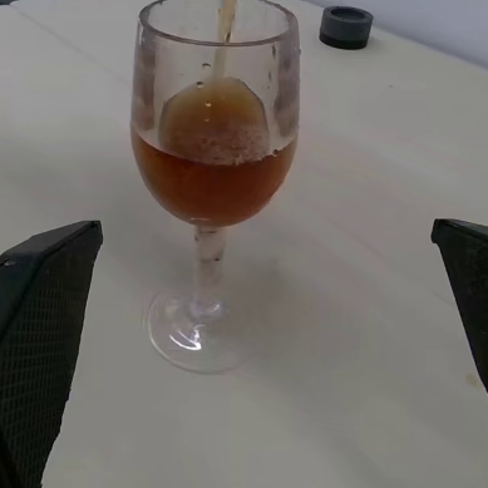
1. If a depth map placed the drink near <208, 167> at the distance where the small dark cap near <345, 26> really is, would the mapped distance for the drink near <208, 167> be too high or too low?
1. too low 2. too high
2. too high
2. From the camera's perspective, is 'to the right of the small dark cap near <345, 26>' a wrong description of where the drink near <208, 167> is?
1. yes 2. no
1. yes
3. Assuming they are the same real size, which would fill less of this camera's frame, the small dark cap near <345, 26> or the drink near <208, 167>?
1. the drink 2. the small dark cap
2. the small dark cap
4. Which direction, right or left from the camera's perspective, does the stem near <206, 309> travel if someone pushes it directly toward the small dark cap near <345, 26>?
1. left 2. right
2. right
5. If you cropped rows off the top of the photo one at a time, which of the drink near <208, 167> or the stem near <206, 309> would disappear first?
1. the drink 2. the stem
1. the drink
